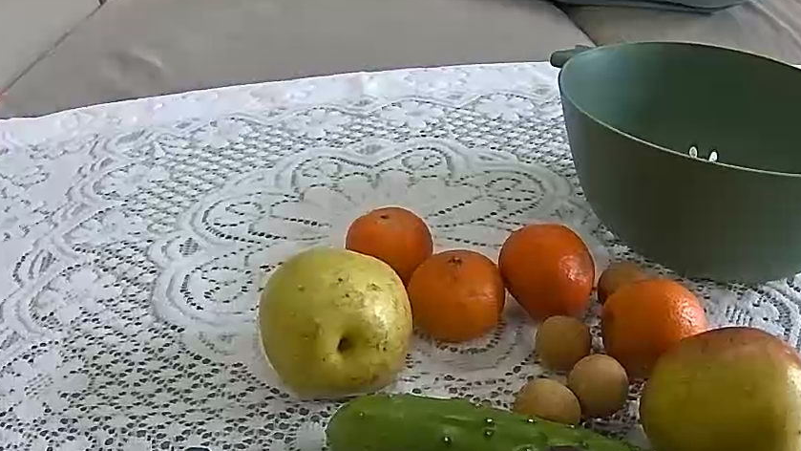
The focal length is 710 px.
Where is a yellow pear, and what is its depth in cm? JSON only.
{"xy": [336, 322], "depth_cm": 26.6}
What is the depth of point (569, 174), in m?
0.455
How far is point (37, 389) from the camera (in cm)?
31.6
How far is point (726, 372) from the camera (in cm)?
22.1
